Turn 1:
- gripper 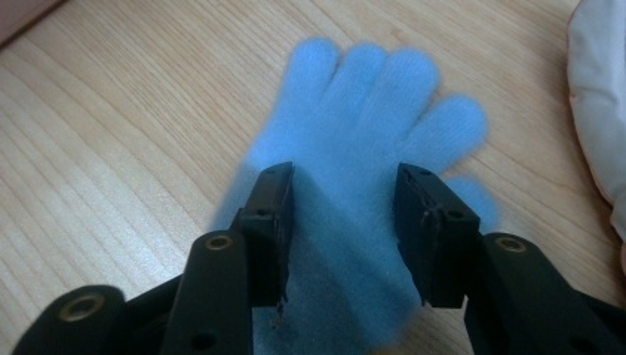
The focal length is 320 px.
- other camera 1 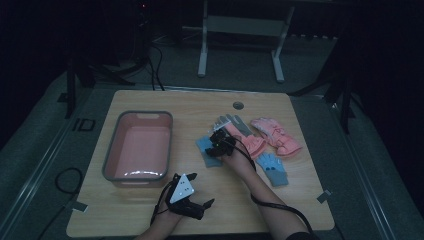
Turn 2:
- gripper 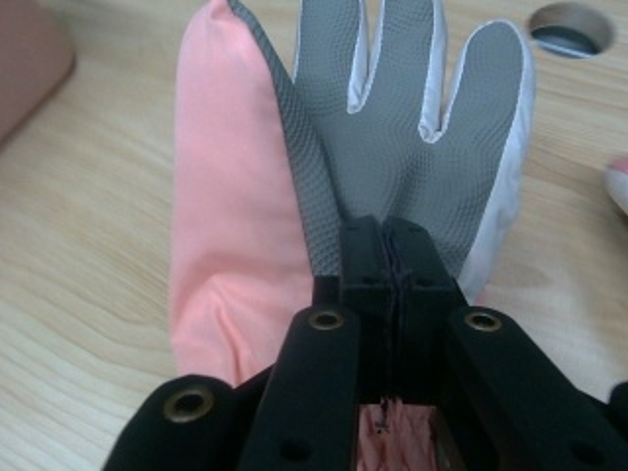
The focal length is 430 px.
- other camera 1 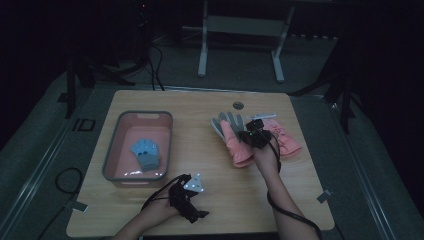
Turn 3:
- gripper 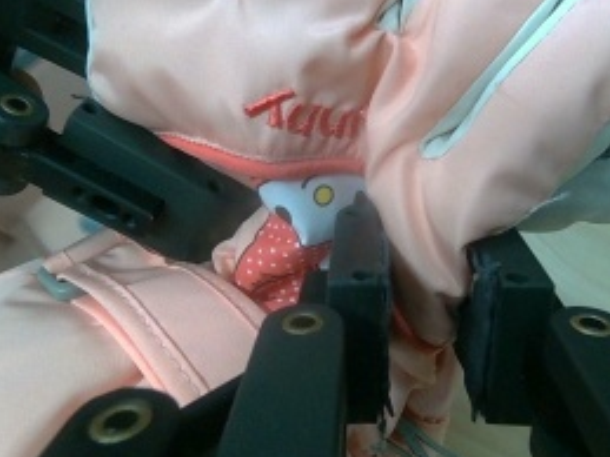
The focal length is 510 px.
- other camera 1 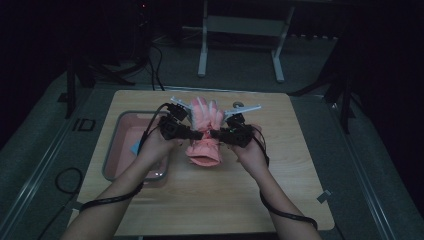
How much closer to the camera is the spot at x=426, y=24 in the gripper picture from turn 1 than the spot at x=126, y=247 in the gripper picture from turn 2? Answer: 9.0 cm
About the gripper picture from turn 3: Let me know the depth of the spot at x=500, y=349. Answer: Roughly 7.5 cm
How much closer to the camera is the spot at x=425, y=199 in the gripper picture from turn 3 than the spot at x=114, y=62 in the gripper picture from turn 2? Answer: 20.2 cm
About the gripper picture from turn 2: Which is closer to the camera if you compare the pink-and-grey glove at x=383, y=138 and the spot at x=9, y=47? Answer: The pink-and-grey glove at x=383, y=138
